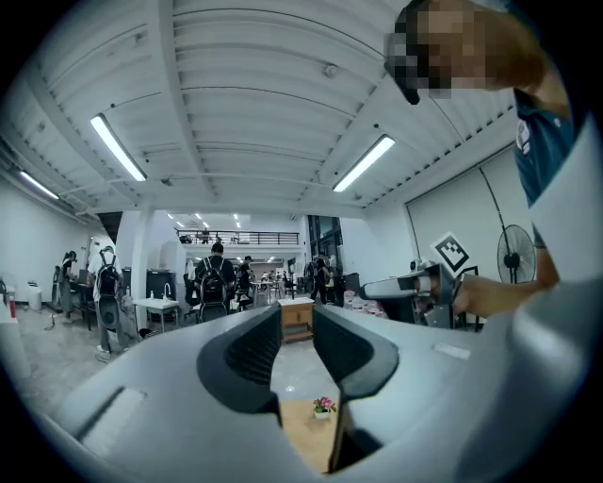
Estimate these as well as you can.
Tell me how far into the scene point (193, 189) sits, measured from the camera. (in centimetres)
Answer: Roughly 230.9 cm from the viewpoint.
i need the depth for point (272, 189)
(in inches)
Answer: Estimated at 107.0 in.
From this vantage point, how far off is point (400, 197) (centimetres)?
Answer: I'd say 284.7 cm.
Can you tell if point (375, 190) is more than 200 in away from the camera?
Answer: No
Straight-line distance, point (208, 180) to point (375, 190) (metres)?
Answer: Roughly 3.456 m in a straight line.
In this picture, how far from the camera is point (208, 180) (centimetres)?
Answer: Roughly 217.2 cm from the viewpoint.
